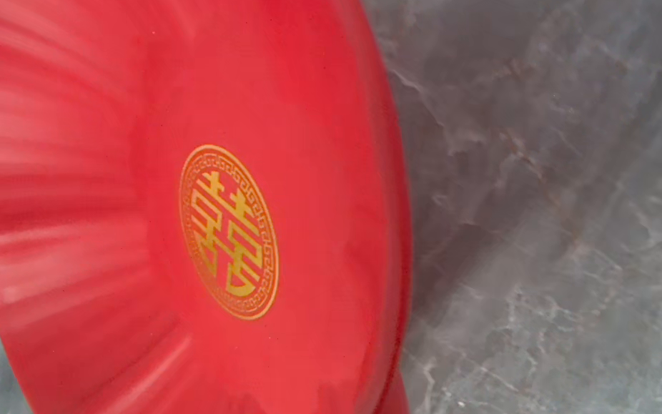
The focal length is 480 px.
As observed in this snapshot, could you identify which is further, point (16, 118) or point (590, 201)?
point (16, 118)

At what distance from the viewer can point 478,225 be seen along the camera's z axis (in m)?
0.163

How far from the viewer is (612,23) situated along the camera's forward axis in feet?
0.424

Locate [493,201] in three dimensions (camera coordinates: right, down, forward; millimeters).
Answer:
(57, -2, 159)

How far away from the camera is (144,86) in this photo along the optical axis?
192 millimetres

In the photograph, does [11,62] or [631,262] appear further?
[11,62]

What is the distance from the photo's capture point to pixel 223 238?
7.11 inches

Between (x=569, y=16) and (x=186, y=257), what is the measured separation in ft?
0.536

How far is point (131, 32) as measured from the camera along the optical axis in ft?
0.585

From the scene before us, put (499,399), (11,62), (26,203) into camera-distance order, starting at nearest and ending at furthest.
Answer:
(499,399)
(11,62)
(26,203)

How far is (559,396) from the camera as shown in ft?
0.489

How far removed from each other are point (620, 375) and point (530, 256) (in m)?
0.044

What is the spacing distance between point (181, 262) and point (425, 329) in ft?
0.337

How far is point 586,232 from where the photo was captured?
5.48 inches

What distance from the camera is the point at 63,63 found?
7.78 inches

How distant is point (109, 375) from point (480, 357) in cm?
16.2

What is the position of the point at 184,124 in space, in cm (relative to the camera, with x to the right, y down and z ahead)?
(-5.0, -2.7, 18.1)

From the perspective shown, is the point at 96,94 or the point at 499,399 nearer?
the point at 499,399

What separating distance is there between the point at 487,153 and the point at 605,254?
49mm

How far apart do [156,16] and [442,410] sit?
164mm

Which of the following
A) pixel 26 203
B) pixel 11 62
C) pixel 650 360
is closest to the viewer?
pixel 650 360

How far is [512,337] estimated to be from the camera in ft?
0.521

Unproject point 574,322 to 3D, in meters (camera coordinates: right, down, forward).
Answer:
(0.079, 0.035, 0.144)
